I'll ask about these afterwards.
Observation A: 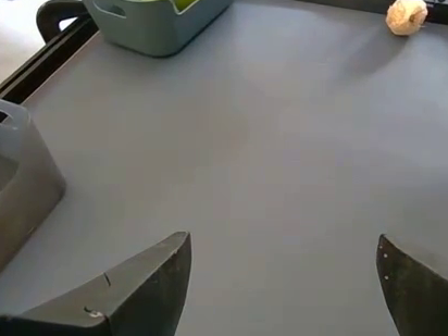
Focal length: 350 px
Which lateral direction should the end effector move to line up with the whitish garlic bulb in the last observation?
right
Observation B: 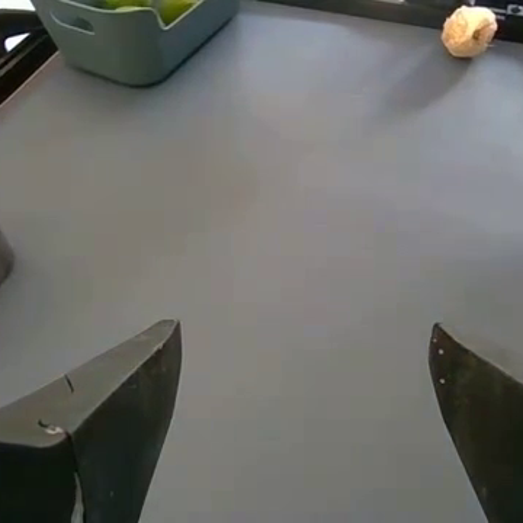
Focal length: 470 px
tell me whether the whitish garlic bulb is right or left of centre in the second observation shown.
right
